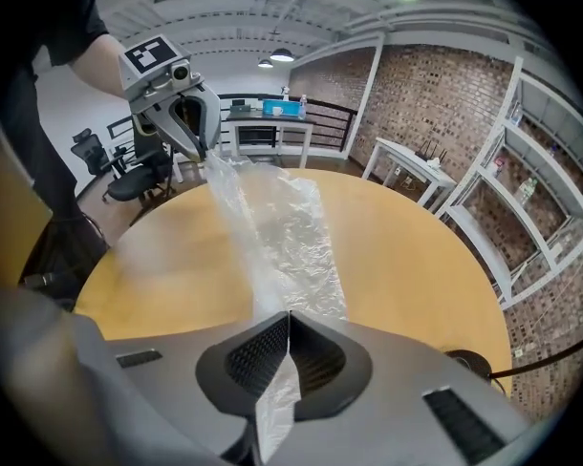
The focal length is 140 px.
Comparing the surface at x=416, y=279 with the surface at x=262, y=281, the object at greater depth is the surface at x=416, y=279.
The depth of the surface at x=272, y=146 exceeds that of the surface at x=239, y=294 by 206.6cm.
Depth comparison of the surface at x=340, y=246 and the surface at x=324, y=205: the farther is the surface at x=324, y=205.
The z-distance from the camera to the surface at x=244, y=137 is 199.4cm.
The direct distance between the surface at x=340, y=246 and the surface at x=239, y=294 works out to 16.0cm.
